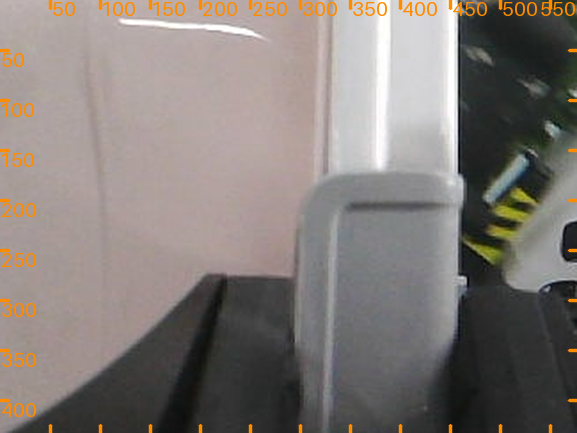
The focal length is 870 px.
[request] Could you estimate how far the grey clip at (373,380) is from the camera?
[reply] About 99 millimeters.
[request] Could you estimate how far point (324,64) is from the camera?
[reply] About 111 millimeters.
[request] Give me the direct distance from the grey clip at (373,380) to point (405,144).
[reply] About 27 millimeters.
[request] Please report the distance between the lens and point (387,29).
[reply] About 112 millimeters.
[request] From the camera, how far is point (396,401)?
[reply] About 100 millimeters.
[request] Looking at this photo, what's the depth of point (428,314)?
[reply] About 99 millimeters.
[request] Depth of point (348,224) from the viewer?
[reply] About 98 millimeters.
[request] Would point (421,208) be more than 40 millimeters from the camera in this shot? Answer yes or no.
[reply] Yes.
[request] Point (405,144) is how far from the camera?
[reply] About 102 millimeters.
